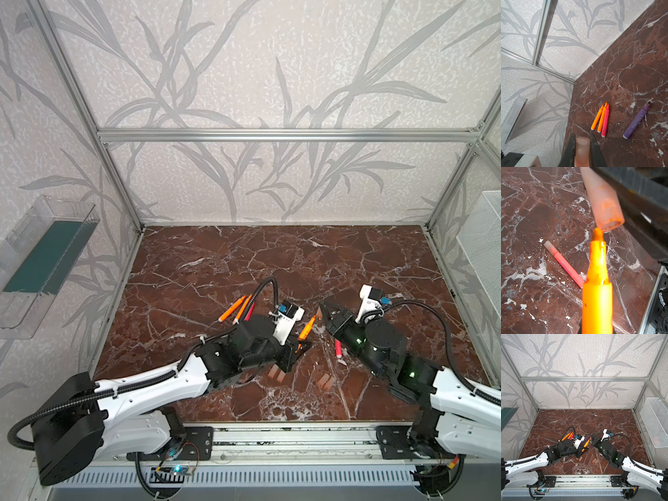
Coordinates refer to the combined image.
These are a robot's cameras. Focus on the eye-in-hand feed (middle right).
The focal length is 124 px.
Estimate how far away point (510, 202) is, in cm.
30.5
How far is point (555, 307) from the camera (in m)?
0.240
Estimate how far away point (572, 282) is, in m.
0.280
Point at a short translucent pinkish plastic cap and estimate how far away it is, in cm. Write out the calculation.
Pixel: (602, 197)
Endpoints: (588, 197), (613, 189)
Span in pixels = sqrt((613 - 588)**2 + (197 - 189)**2) = 26 px
Real span ~ 1.5 cm
Distance = focal length * real span / span in pixels = 124 * 1.5 / 26 = 7.2 cm
